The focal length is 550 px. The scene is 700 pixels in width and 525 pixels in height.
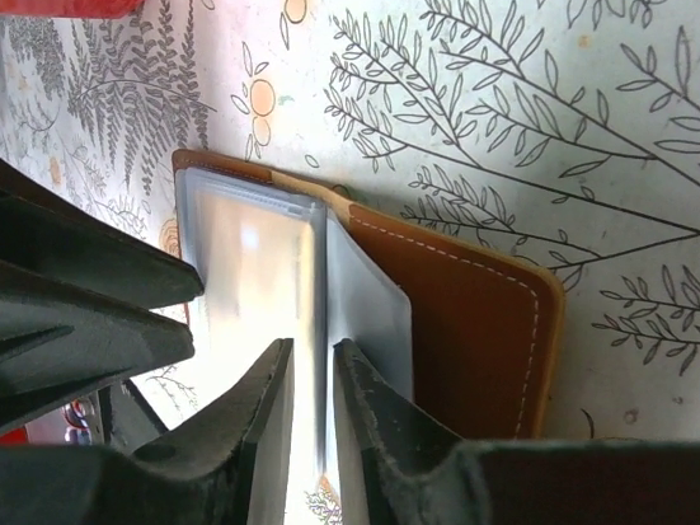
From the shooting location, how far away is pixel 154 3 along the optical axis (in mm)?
202

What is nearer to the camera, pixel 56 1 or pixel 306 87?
pixel 306 87

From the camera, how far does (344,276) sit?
146mm

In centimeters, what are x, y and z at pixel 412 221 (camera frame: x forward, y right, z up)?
(13.4, 1.5, 1.0)

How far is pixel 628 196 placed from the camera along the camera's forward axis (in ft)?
0.319

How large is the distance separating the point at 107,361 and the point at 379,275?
0.089 m

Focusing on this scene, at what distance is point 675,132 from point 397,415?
6.3cm

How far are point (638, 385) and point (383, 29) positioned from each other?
0.092 meters

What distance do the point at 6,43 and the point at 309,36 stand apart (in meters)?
0.327

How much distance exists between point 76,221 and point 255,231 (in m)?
0.058

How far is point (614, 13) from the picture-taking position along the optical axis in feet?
0.303

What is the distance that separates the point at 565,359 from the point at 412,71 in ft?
0.228

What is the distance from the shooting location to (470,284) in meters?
0.118

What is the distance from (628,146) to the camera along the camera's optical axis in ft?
0.313

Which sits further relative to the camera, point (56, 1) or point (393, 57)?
point (56, 1)

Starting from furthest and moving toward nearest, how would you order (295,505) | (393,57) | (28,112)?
(28,112) → (295,505) → (393,57)

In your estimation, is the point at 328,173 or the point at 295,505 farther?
the point at 295,505

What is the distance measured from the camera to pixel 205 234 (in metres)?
0.197

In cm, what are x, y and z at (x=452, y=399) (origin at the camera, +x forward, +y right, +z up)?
(12.8, 2.4, -3.2)

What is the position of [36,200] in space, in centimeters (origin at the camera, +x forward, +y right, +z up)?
(16.8, -9.9, 2.0)

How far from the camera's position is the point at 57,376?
0.160 m

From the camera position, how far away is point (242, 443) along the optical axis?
0.247ft

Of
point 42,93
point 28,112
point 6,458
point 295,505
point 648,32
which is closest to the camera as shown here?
point 6,458
